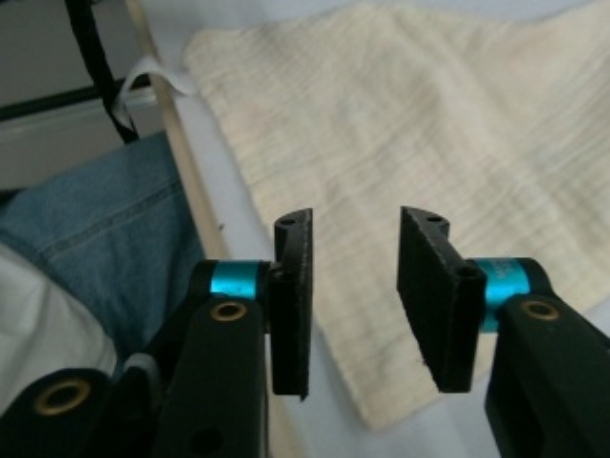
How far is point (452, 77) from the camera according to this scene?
11.09 inches

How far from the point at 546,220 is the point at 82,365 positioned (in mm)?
294

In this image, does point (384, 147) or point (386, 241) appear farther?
point (384, 147)

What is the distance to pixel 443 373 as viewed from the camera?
0.252 feet

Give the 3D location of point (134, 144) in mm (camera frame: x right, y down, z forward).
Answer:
(-161, -80, 395)

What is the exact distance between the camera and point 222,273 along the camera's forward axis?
80 mm

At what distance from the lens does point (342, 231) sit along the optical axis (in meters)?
0.214

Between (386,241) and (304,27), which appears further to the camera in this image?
(304,27)

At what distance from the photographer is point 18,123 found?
1.166m

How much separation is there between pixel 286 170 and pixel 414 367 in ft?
0.422

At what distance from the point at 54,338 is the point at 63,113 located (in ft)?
3.635

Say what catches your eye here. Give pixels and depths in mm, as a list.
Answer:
- cloth (483, 115): 257 mm

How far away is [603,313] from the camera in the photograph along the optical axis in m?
0.177

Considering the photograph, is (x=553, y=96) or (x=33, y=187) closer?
(x=553, y=96)

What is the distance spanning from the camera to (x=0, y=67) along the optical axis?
1290 mm

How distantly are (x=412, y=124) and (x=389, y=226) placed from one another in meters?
0.080

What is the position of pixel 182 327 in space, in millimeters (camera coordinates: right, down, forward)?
(-21, 17, 71)

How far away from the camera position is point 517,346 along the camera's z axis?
0.204ft
